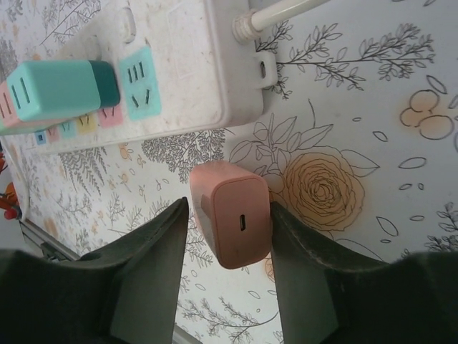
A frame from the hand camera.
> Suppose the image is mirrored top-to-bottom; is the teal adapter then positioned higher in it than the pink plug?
no
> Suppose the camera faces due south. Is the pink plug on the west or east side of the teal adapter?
west
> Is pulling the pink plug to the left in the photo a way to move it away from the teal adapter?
no
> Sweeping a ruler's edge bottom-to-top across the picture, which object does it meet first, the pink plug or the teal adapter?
the pink plug
